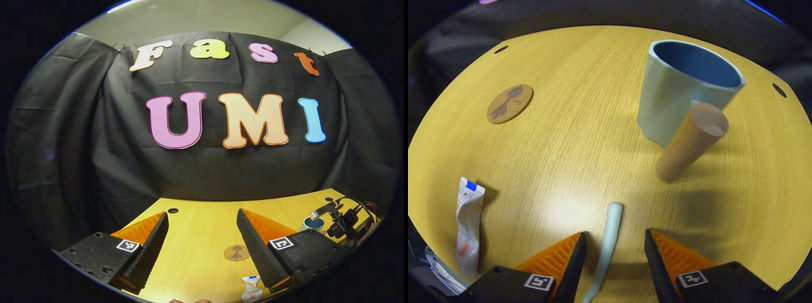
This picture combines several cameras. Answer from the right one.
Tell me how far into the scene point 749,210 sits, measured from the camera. about 126 millimeters
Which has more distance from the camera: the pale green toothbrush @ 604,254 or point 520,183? point 520,183
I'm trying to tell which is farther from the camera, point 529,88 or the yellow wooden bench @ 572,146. point 529,88
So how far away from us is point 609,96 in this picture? about 197 millimeters
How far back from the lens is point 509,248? about 121 millimeters
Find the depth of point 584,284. about 105 millimeters
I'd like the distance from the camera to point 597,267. about 111 millimeters
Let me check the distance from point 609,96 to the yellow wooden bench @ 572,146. about 87 millimeters
